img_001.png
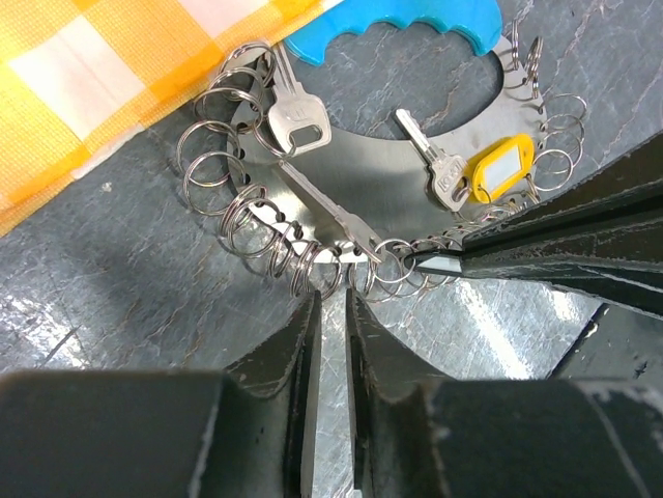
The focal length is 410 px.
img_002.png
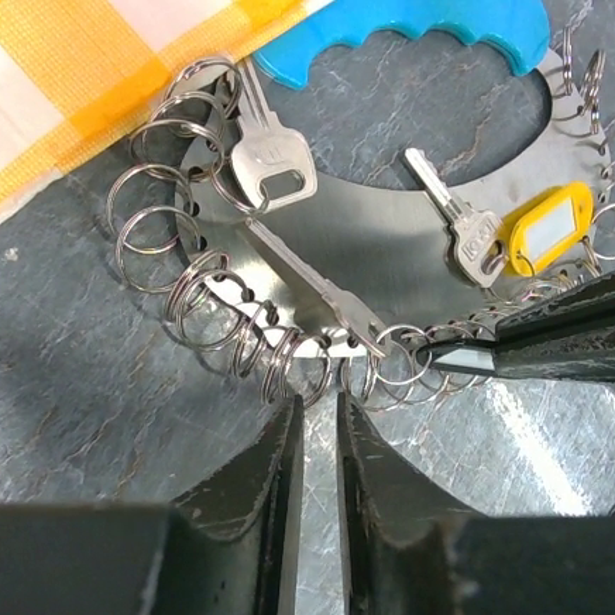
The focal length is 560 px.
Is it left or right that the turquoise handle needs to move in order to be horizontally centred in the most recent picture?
Left.
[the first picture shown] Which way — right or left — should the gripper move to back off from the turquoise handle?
Left.
